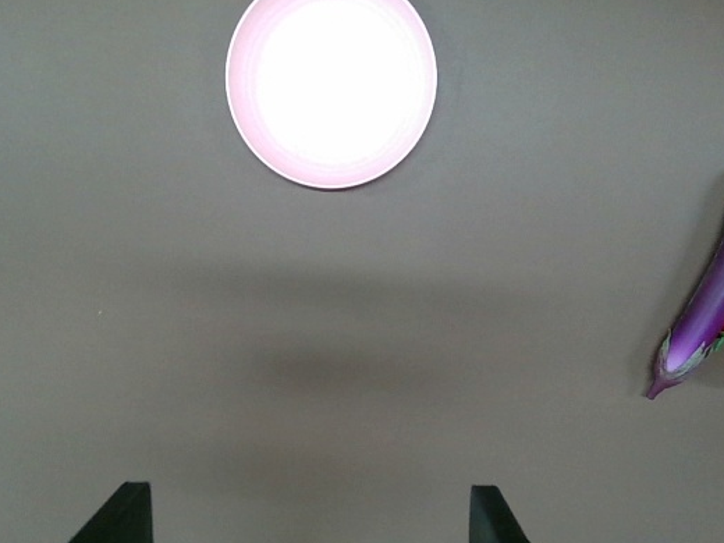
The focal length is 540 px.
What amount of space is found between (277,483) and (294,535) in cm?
6.9

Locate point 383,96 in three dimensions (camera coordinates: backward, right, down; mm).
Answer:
(-529, 21, -169)

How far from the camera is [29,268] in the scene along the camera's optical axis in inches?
22.22

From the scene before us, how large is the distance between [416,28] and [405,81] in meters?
0.047

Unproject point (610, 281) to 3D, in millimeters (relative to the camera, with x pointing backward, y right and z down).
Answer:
(-568, 259, 11)

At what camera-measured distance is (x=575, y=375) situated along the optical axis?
0.584 metres

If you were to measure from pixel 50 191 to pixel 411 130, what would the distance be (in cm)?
37.5

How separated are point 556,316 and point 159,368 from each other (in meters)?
0.432

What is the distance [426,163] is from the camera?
54.7cm

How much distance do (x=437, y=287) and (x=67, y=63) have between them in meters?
0.435

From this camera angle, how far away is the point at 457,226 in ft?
1.830

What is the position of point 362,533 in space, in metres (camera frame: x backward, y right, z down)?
(-0.616, 0.001, 0.306)

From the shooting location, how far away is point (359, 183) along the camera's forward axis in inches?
21.33

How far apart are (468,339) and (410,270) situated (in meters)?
0.097

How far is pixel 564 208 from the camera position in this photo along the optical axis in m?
0.555

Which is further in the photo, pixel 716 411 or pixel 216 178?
pixel 716 411

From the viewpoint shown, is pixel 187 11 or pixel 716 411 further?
pixel 716 411

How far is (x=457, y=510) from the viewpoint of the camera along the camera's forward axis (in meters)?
0.610

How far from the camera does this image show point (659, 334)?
0.577 metres

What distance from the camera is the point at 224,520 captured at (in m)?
0.613
